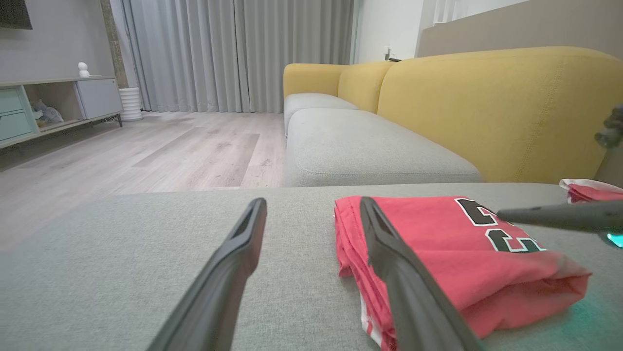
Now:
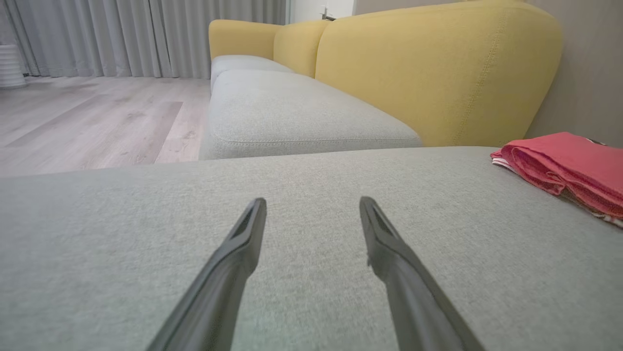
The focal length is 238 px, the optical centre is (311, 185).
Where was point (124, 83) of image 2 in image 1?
[213, 117]
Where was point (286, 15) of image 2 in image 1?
[351, 54]
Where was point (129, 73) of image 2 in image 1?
[217, 109]
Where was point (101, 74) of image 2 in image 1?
[196, 110]
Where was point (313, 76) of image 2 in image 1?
[376, 112]
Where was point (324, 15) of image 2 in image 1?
[387, 56]
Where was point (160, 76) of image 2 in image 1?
[241, 111]
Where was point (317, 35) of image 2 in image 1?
[380, 75]
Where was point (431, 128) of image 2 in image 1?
[492, 164]
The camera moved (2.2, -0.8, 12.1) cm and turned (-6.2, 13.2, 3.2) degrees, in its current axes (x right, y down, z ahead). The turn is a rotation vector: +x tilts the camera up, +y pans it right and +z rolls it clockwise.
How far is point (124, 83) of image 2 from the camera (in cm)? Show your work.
Same point in image 1: (213, 117)
Lens distortion: too large to triangulate
Estimated depth ≈ 241.8 cm
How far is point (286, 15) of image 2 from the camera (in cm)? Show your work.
Same point in image 1: (351, 54)
Lens distortion: small
Corrected for the turn = (351, 54) rotated by (6.2, -13.2, -3.2) degrees = (288, 19)
Parallax in y = 19 − 15 = 4 px, too small to triangulate
Estimated depth ≈ 295.9 cm
